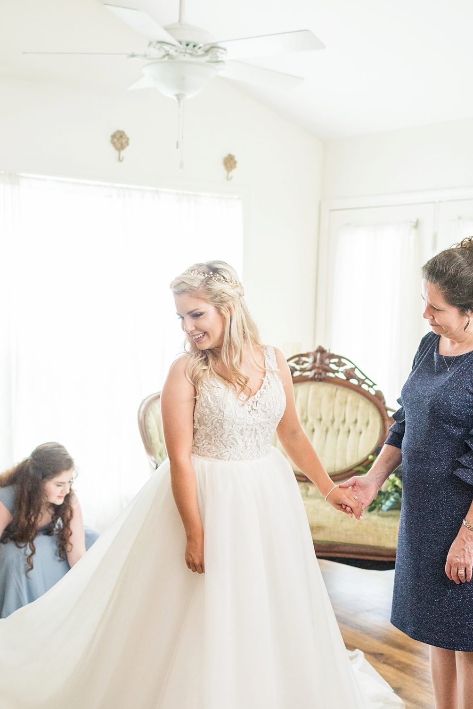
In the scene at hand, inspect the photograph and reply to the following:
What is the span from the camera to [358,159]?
5767 mm

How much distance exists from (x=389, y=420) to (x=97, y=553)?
2.25 m

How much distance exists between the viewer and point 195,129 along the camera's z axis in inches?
210

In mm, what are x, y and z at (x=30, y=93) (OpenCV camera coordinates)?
(-1171, -1482, 4591)

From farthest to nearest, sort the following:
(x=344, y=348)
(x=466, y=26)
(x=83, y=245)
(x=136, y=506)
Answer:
(x=344, y=348)
(x=83, y=245)
(x=466, y=26)
(x=136, y=506)

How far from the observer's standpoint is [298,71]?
4982 millimetres

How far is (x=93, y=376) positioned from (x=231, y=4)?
2284mm

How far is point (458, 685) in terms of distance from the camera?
7.88 feet

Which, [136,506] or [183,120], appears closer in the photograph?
[136,506]

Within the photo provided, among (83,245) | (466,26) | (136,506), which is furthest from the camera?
(83,245)

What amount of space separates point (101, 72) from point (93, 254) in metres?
1.07

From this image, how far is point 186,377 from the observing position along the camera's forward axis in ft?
7.73

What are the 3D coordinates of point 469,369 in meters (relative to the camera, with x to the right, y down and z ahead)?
(0.66, 0.04, 2.27)

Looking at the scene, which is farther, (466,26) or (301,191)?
(301,191)

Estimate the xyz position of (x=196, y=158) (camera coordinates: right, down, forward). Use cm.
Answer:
(-27, -130, 534)

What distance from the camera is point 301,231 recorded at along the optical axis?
5.97 metres

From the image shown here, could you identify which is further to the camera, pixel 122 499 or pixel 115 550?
pixel 122 499

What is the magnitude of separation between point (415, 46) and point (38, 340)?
2688mm

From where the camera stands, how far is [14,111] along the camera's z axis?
4537 mm

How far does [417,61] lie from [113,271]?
2162 mm

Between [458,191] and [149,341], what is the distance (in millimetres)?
2179

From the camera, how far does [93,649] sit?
242 cm

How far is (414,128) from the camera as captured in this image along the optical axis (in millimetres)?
5326
